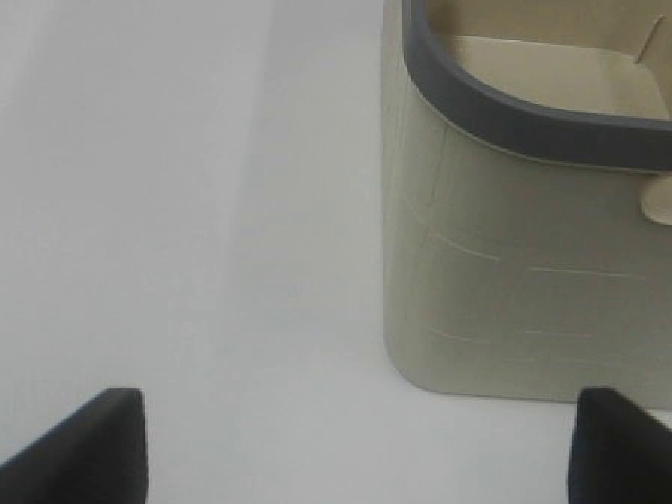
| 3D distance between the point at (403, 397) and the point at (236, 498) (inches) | 4.0 |
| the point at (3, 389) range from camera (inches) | 15.3 |
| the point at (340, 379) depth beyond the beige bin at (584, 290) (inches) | 4.0 |
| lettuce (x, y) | Not in the image |
